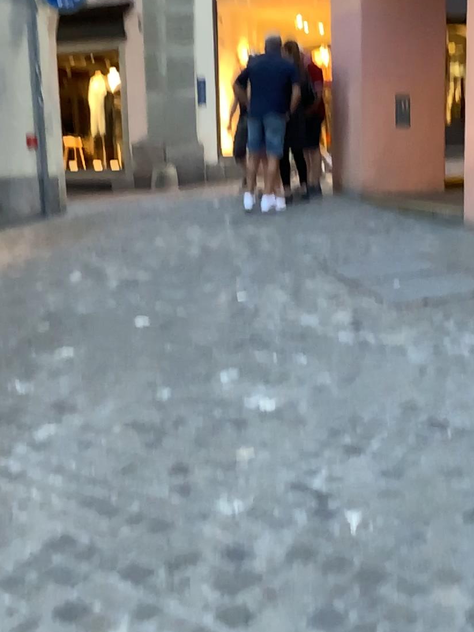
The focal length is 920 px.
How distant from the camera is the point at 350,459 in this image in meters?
3.19

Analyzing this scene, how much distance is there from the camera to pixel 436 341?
14.9 ft

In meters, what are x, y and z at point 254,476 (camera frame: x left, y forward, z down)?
(-0.06, 3.13, 0.54)

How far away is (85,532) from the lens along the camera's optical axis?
2855 mm

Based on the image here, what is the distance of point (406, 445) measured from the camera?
324cm

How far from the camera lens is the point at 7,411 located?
4.12 metres

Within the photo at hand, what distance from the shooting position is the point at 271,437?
3467 millimetres

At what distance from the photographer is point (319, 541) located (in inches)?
104

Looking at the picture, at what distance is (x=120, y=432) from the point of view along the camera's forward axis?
370cm

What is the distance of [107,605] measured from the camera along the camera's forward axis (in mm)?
2413
